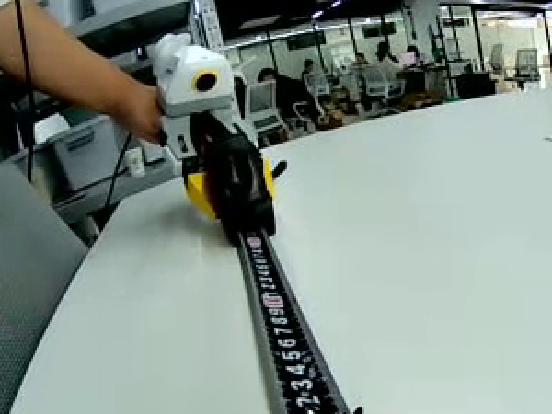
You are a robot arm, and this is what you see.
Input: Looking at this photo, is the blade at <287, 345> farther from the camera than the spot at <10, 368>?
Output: No
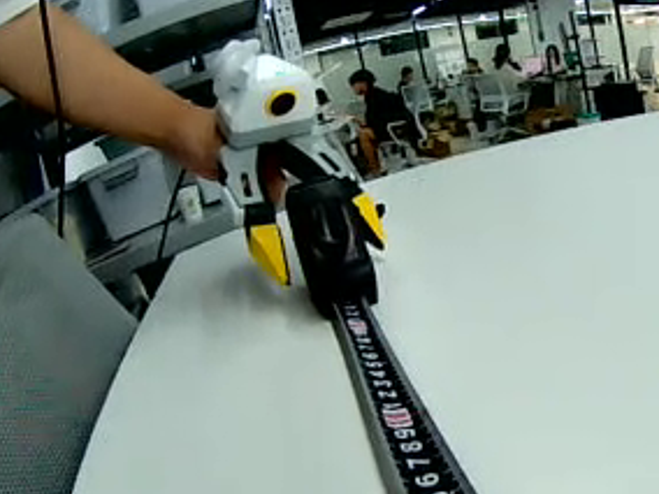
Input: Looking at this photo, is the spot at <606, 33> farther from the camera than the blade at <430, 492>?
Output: Yes
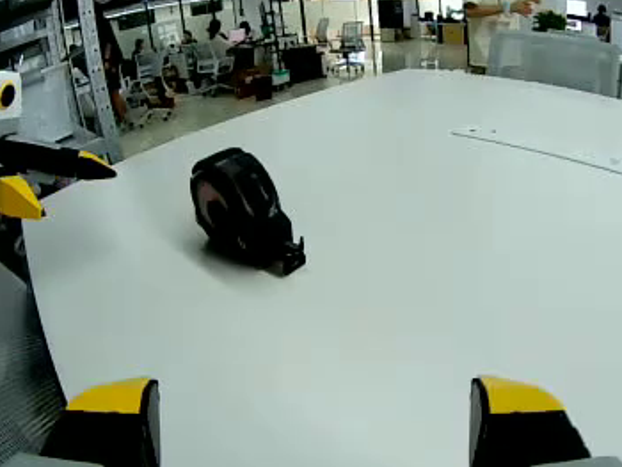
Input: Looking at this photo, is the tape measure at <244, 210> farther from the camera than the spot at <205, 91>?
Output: No
